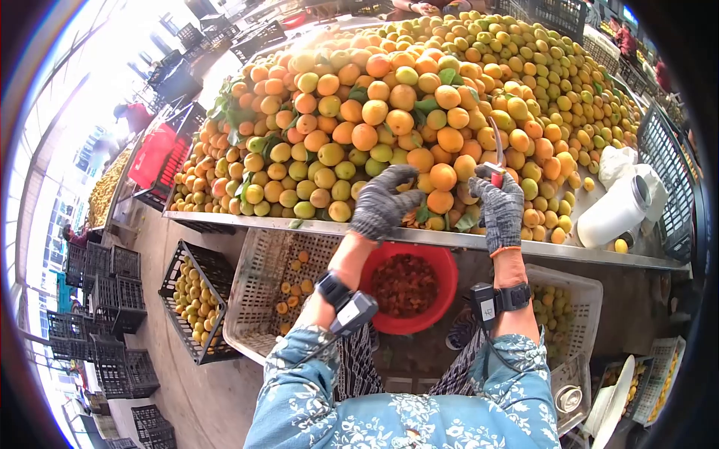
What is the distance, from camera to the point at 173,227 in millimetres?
1260

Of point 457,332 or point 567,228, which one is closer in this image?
point 567,228

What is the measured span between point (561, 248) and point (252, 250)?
0.91 m

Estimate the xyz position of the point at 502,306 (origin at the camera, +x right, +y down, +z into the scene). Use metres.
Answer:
(0.213, 0.101, 0.279)

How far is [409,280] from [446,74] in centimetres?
61.3

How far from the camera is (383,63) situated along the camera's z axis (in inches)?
14.37

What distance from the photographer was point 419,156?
0.41m

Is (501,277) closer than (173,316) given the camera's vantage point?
Yes

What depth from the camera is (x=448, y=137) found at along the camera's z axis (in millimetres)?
375

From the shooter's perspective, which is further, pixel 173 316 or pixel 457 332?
pixel 173 316

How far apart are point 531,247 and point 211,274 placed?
106.3cm

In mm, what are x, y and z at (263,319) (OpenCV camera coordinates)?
(-385, 332, 849)

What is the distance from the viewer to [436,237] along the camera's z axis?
532 mm

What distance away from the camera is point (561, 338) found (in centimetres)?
48.4

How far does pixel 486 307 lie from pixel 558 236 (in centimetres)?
29.6

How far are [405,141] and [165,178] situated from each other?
0.91m

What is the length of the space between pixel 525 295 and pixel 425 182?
269 mm

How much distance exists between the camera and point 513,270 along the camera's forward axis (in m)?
0.27

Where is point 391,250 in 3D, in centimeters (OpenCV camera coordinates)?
(12.3, 4.4, 85.8)

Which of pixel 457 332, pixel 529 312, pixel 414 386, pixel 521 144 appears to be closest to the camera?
pixel 529 312

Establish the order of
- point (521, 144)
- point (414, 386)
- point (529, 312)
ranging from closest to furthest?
point (529, 312)
point (521, 144)
point (414, 386)

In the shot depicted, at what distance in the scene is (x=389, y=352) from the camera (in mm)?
777

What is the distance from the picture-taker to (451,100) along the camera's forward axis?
1.119ft
